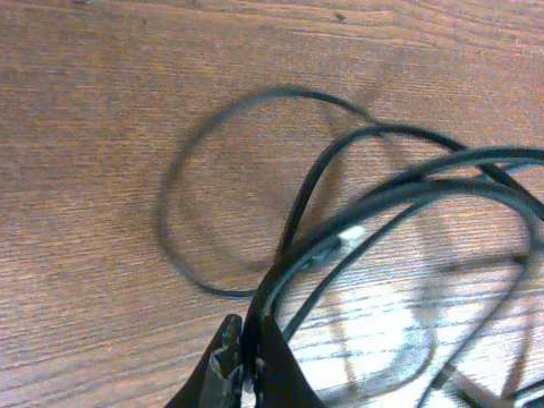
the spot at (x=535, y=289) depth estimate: 231 millimetres.
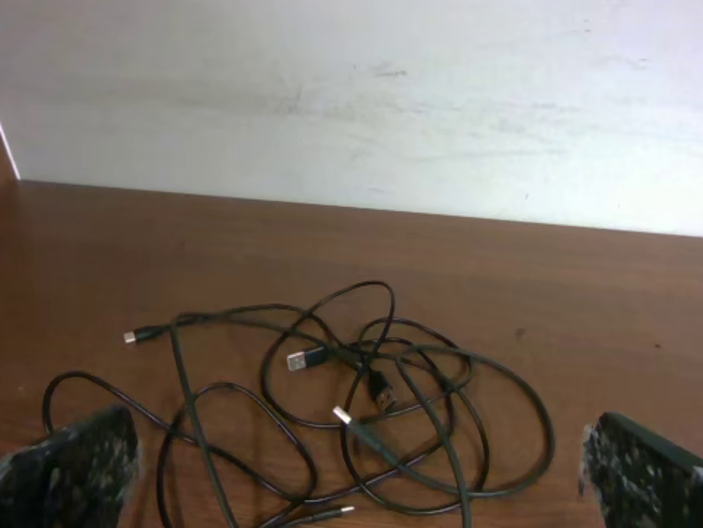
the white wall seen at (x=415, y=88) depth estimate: 558 millimetres.
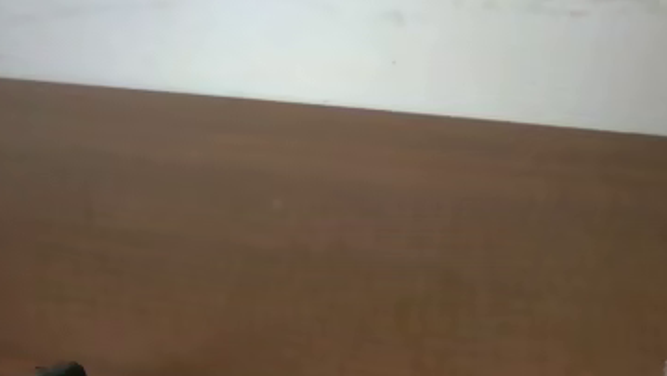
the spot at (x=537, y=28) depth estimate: 560 millimetres.
